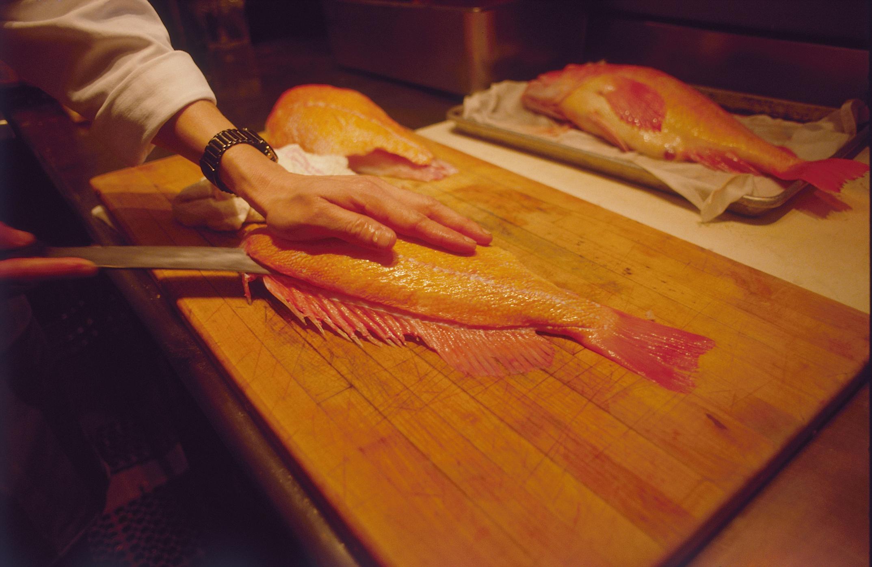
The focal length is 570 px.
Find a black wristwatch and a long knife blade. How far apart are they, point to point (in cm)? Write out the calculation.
Black wristwatch: pixel (223, 146), depth ≈ 43.9 cm
Long knife blade: pixel (163, 258), depth ≈ 40.9 cm
Difference in the image plane ≈ 9.3 cm
Depth difference = 43.9 - 40.9 = 3.0 cm
Straight-line distance = √(difference in the image plane² + depth difference²) = √(9.3² + 3.0²) = 9.8 cm
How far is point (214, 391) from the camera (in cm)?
36.1
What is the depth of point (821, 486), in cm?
30.1
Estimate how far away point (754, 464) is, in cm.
30.0
